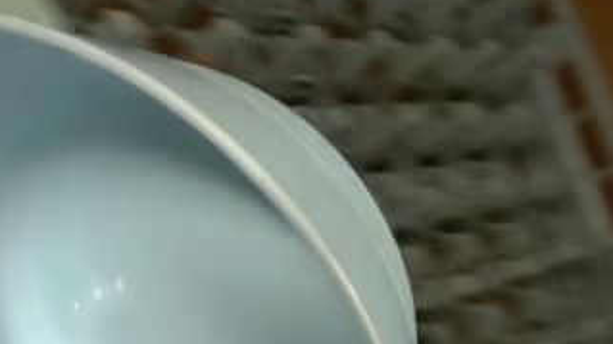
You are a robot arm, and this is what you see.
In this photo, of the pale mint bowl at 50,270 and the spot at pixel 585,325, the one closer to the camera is the pale mint bowl at 50,270.
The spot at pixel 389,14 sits 18.1 inches from the camera.
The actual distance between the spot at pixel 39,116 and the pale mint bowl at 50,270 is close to 1.5 inches.
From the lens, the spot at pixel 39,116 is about 4.9 inches away.
